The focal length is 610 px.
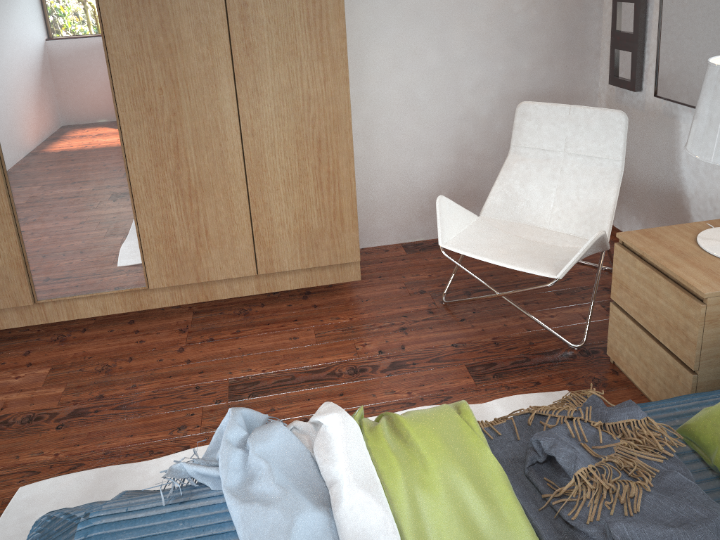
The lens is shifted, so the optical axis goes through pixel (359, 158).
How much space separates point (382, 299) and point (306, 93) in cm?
101

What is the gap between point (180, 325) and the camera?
8.70ft

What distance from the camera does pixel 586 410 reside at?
5.01 ft

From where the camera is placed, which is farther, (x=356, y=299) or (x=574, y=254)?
(x=356, y=299)

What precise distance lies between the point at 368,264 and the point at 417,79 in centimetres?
96

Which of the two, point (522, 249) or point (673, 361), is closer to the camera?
point (673, 361)

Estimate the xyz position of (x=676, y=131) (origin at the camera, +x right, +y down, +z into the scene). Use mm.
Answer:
(1385, -118, 2689)

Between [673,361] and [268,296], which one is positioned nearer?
[673,361]

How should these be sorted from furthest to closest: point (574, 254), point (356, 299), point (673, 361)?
point (356, 299) > point (574, 254) > point (673, 361)

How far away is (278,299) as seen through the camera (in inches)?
111

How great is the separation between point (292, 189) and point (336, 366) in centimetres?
71

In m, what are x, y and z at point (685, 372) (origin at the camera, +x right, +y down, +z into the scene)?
(0.96, 0.63, 1.80)

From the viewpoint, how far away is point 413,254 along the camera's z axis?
3.17 m

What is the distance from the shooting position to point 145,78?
2.27 m

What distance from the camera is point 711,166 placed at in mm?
2500

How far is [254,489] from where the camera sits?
1307 millimetres

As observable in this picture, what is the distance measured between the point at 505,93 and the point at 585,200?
79 centimetres

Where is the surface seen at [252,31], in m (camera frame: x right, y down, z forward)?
(-0.40, -0.47, 2.29)

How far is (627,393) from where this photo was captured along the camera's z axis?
2.08m

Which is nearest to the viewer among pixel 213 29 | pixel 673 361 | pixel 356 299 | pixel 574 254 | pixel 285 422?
pixel 673 361

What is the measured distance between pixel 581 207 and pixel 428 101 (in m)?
0.92

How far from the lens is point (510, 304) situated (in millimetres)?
2656

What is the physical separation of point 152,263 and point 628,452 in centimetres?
183
